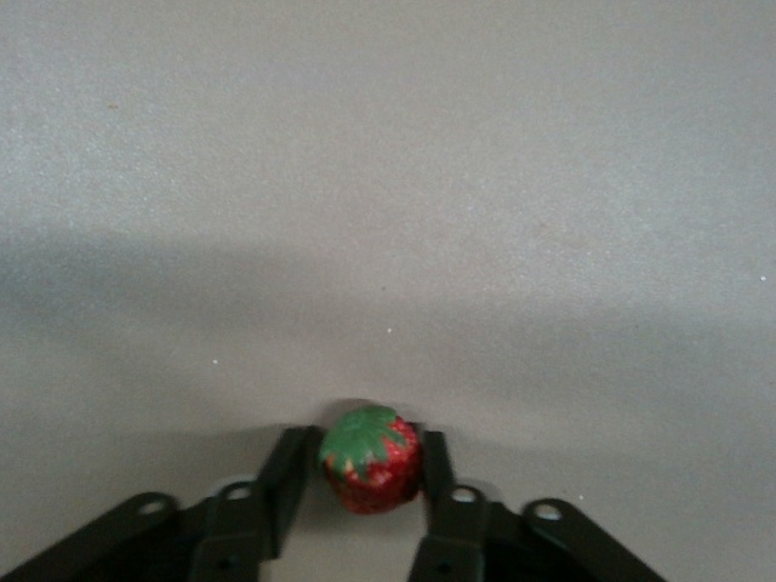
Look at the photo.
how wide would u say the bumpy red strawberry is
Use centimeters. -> 2.9
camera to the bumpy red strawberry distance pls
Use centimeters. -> 13.6
